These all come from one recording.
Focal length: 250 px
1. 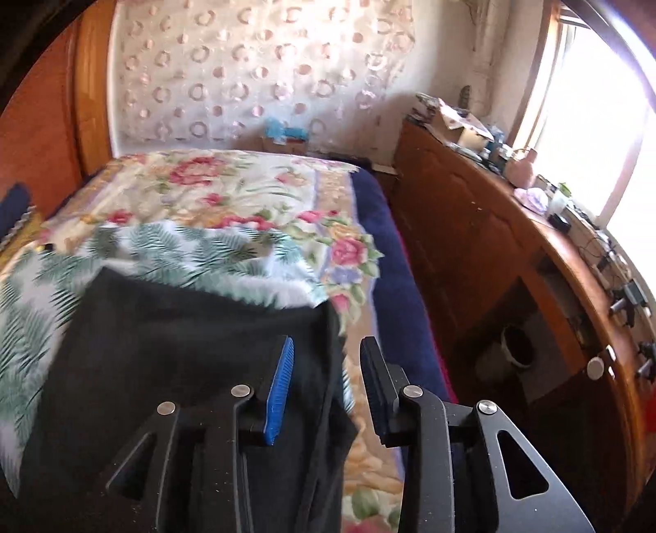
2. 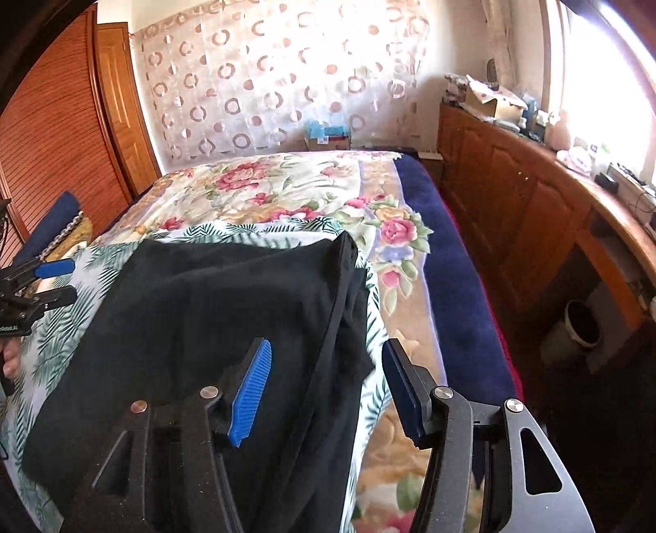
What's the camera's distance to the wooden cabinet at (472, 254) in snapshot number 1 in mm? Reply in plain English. Along the camera's viewing axis, the wooden cabinet at (472, 254) in snapshot number 1 is 1050 millimeters out.
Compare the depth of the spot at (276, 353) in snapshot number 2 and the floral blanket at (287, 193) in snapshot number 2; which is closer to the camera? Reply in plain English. In the depth comparison of the spot at (276, 353) in snapshot number 2 and the floral blanket at (287, 193) in snapshot number 2, the closer one is the spot at (276, 353) in snapshot number 2.
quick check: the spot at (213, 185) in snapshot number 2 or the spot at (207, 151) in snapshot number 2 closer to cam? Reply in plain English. For the spot at (213, 185) in snapshot number 2 versus the spot at (207, 151) in snapshot number 2, closer to the camera is the spot at (213, 185) in snapshot number 2.
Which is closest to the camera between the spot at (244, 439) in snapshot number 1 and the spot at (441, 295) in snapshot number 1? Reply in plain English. Of the spot at (244, 439) in snapshot number 1 and the spot at (441, 295) in snapshot number 1, the lower depth value goes to the spot at (244, 439) in snapshot number 1.
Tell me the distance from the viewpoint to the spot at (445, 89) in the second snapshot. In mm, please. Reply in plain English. The depth of the spot at (445, 89) in the second snapshot is 1303 millimeters.
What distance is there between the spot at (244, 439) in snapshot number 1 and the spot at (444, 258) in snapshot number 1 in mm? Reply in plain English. The straight-line distance between the spot at (244, 439) in snapshot number 1 and the spot at (444, 258) in snapshot number 1 is 1378 millimeters.
